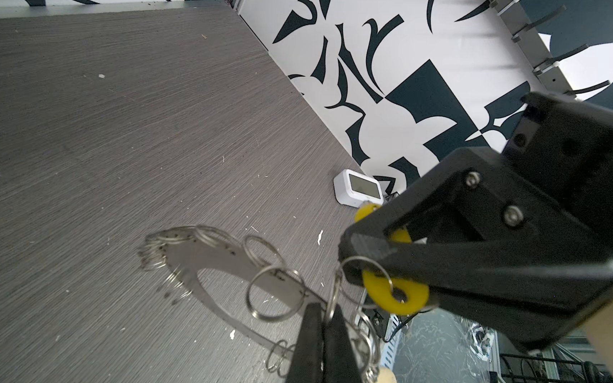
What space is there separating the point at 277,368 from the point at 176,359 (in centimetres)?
14.5

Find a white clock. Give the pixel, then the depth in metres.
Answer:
(358, 190), 0.588 metres

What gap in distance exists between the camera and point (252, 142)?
1.686 feet

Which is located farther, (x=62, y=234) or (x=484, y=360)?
(x=484, y=360)

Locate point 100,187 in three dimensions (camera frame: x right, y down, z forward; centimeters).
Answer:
(-27.3, -0.6, 33.7)

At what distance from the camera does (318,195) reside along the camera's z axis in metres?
0.57

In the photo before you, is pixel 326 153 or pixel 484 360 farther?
pixel 484 360

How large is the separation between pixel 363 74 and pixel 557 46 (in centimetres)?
39.2

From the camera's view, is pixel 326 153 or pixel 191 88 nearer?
pixel 191 88

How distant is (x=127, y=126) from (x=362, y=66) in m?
0.54

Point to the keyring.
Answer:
(209,260)

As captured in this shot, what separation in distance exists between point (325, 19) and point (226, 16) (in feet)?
0.84

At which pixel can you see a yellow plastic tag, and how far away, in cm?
(396, 298), 8.1 cm

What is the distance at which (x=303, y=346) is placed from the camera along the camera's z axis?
72mm

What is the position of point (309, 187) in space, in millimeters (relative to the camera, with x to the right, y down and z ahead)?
(9, -11, 562)

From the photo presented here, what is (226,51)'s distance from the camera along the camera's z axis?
0.57 m

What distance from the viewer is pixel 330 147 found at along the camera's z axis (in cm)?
66.8

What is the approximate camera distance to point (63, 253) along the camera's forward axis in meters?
0.29

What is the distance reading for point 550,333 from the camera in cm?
8.5

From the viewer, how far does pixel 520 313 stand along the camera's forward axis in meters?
0.08
